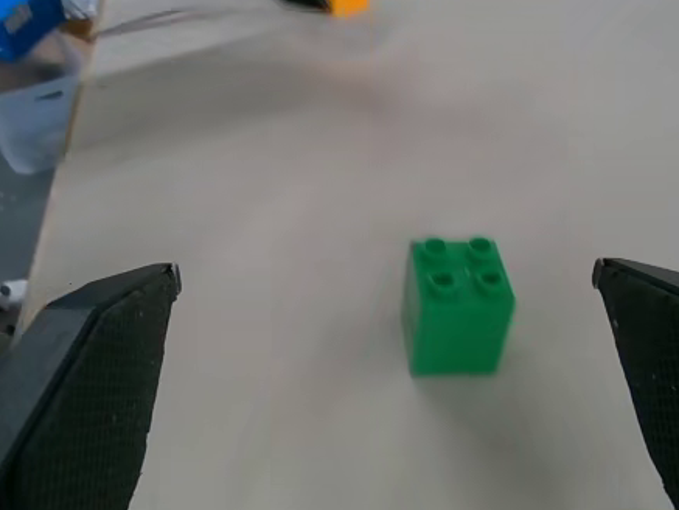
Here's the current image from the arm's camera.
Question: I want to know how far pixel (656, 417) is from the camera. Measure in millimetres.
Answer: ~84 mm.

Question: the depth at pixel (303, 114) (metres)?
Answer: ~0.364 m.

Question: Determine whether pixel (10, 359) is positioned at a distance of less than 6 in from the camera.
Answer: Yes.

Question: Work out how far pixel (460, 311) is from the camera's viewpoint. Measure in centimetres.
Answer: ~19.8 cm.

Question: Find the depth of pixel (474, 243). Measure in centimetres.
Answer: ~21.6 cm.

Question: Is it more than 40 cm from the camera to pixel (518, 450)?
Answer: No.

